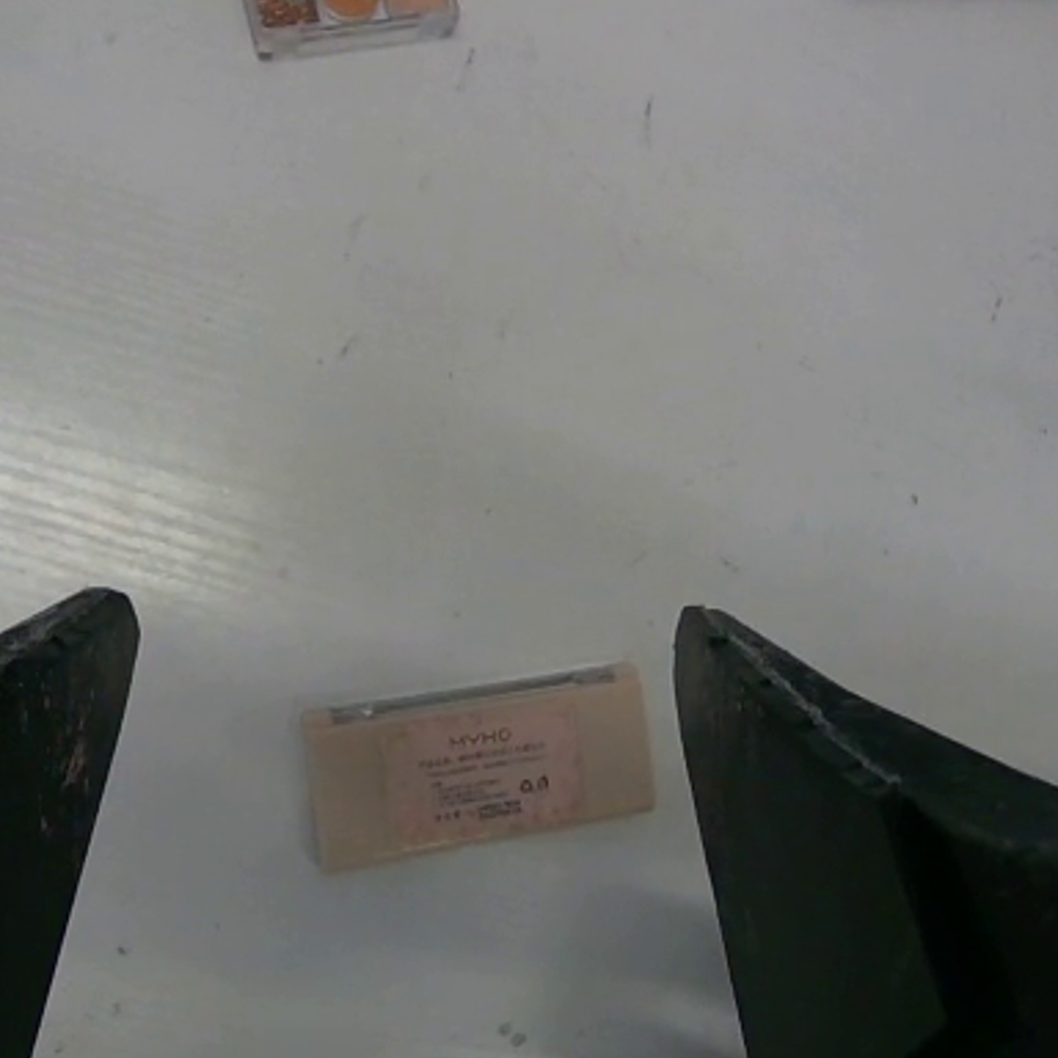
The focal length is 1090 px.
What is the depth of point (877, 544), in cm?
37.3
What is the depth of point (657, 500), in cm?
35.2
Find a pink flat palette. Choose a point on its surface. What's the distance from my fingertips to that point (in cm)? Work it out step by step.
Where the fingertips would meet: at (396, 624), depth ≈ 14.9 cm
Pink flat palette: at (475, 764), depth ≈ 31.9 cm
Ahead = object depth − fingertip depth = 31.9 − 14.9 = 17.0 cm
Right of the fingertips ≈ 1.6 cm
Down from the fingertips ≈ 6.0 cm
Distance = √(ahead² + right² + down²) = √(17.0² + 1.6² + 6.0²) = 18.1 cm
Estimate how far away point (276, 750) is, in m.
0.312
